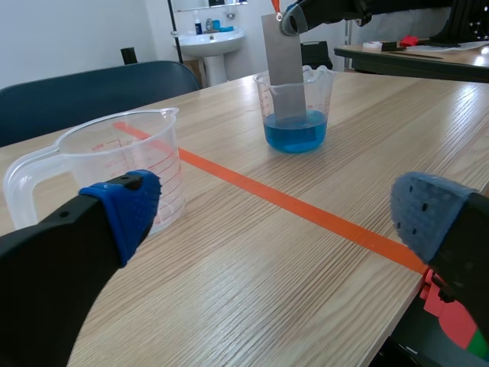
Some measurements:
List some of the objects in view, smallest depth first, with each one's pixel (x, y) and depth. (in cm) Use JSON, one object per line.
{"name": "red plastic object", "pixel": [456, 323], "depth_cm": 18.1}
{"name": "orange tape strip", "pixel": [397, 252], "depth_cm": 21.2}
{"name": "clear plastic measuring cup", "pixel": [108, 147], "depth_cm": 26.5}
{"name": "clear plastic measuring cup", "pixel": [304, 131], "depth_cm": 35.1}
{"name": "dark blue chair", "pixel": [29, 110], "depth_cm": 58.1}
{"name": "red plastic object", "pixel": [408, 40], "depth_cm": 107.3}
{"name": "white sink", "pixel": [211, 47], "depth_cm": 219.4}

